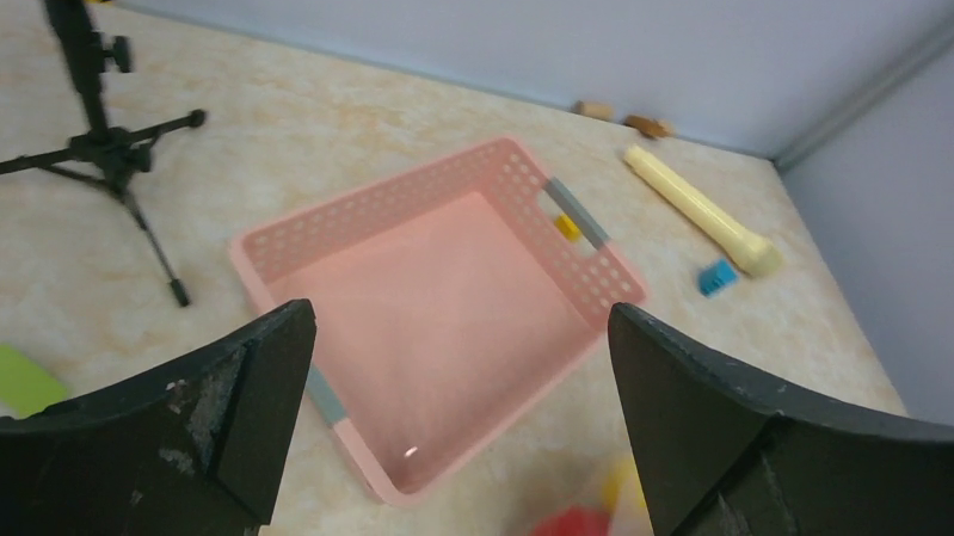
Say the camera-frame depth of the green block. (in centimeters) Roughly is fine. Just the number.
32
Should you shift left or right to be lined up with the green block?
left
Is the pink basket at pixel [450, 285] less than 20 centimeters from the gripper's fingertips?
nope
